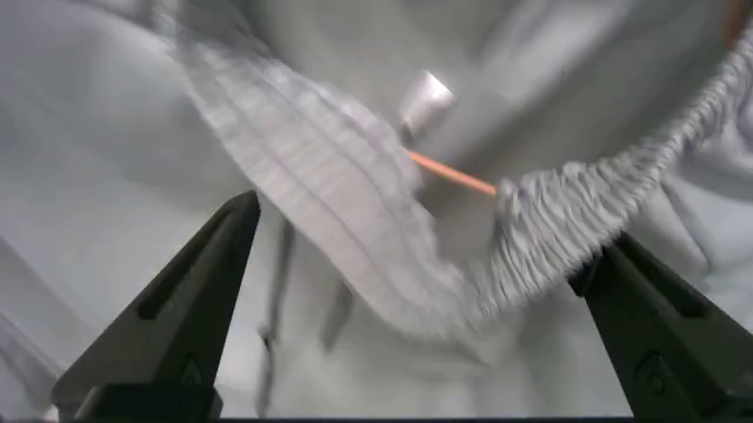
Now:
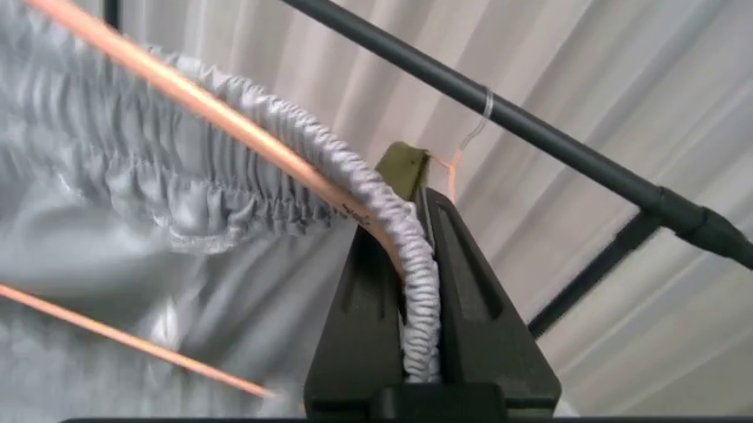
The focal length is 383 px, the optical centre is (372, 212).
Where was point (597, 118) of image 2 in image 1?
out of view
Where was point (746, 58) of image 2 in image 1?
out of view
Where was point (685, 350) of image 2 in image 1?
out of view
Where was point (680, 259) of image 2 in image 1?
out of view
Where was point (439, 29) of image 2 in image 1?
out of view
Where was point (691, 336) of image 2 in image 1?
out of view
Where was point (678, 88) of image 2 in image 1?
out of view
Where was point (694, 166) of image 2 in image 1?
out of view
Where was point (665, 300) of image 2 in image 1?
out of view
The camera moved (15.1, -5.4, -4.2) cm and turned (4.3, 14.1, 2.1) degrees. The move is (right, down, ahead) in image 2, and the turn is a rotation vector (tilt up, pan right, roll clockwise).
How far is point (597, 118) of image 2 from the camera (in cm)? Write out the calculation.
Match in image 1: out of view, so can't triangulate
Depth ≈ 92.0 cm
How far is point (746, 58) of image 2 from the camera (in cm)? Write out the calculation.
Match in image 1: out of view, so can't triangulate
Depth ≈ 78.0 cm
